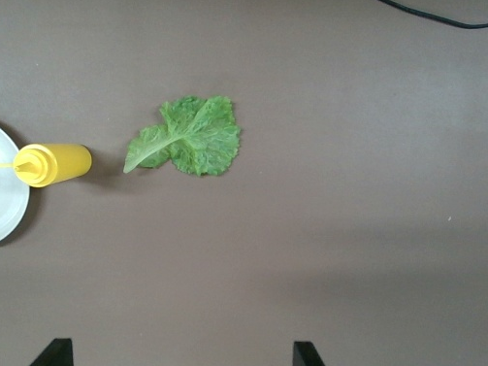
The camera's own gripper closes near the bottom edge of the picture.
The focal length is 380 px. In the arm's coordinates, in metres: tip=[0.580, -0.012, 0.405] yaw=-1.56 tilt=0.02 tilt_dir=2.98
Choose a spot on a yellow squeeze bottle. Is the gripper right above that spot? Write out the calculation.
Yellow squeeze bottle: pixel (54, 162)
Spot straight below the gripper: (202, 215)
Offset right in the picture ≈ -0.160 m
Offset up in the picture ≈ 0.082 m
Picture right, in the arm's axes = (cos(yaw), sin(yaw)) = (cos(-1.56), sin(-1.56)) = (0.011, -1.000)
Picture up, in the arm's axes = (-sin(yaw), cos(yaw)) = (1.000, 0.011)
Move = offset right * picture right + offset up * picture up = -0.160 * (0.011, -1.000) + 0.082 * (1.000, 0.011) = (0.080, 0.161) m
Target = tip + move = (0.580, -0.012) + (0.080, 0.161) = (0.660, 0.149) m
Distance to move = sqrt(0.080^2 + 0.161^2) = 0.180 m
Lined up (within 0.02 m)? 0.180 >= 0.02, so no
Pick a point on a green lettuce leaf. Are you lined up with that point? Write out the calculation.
Green lettuce leaf: pixel (187, 137)
Spot straight below the gripper: (202, 215)
Offset right in the picture ≈ -0.018 m
Offset up in the picture ≈ 0.113 m
Picture right, in the arm's axes = (cos(yaw), sin(yaw)) = (cos(-1.56), sin(-1.56)) = (0.011, -1.000)
Picture up, in the arm's axes = (-sin(yaw), cos(yaw)) = (1.000, 0.011)
Move = offset right * picture right + offset up * picture up = -0.018 * (0.011, -1.000) + 0.113 * (1.000, 0.011) = (0.113, 0.019) m
Target = tip + move = (0.580, -0.012) + (0.113, 0.019) = (0.693, 0.007) m
Distance to move = sqrt(0.113^2 + 0.019^2) = 0.115 m
Lined up (within 0.02 m)? 0.115 >= 0.02, so no
